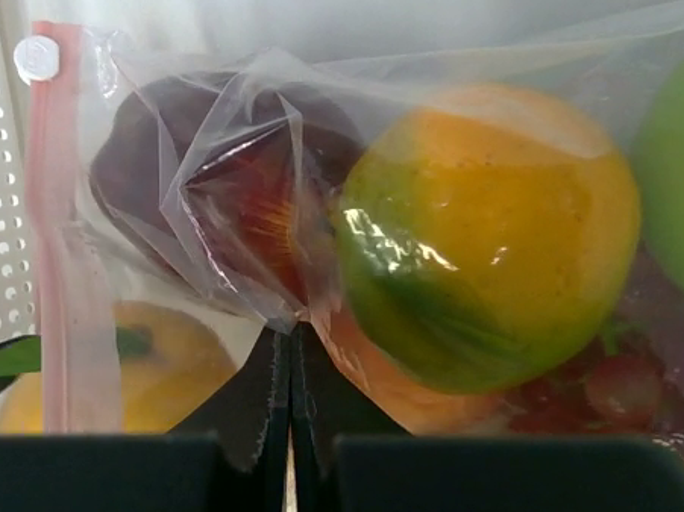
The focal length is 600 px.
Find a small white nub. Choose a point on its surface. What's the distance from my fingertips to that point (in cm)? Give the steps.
Where the fingertips would meet: at (290, 335), depth ≈ 14.9 cm
Small white nub: at (37, 53), depth ≈ 20.3 cm
Ahead = object depth - fingertip depth = 20.3 - 14.9 = 5.4 cm
Right of the fingertips ≈ -8.8 cm
Down from the fingertips ≈ -9.0 cm
Total distance = sqrt(ahead^2 + right^2 + down^2) = sqrt(5.4^2 + (-8.8)^2 + (-9.0)^2) = 13.7 cm
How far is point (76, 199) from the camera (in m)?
0.194
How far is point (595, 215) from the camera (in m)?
0.137
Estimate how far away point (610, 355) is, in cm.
15.3
